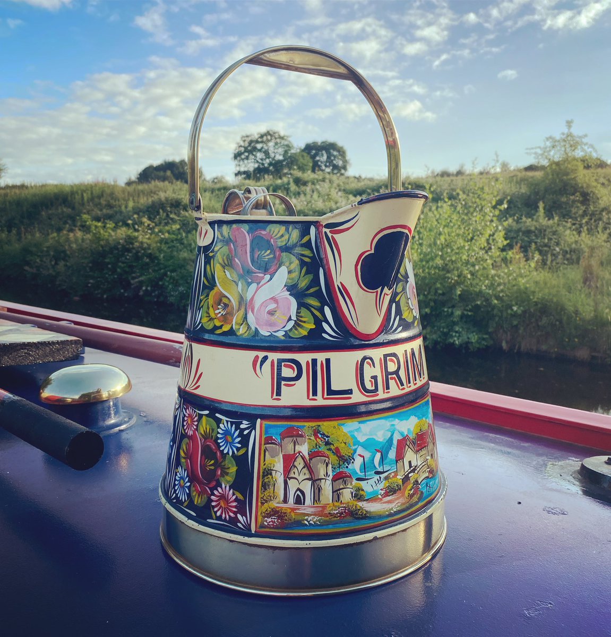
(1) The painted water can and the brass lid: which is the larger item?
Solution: my pick is the painted water can
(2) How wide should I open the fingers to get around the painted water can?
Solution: 19.4 cm, roughly.
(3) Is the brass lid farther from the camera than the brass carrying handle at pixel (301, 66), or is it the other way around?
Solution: The brass lid is further away.
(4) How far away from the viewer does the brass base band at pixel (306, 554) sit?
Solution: Roughly 65.0 cm from the viewpoint.
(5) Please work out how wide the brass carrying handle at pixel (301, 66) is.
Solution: About 16.8 cm across.
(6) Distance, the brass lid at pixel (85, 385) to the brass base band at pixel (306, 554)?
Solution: Approximately 49.8 cm.
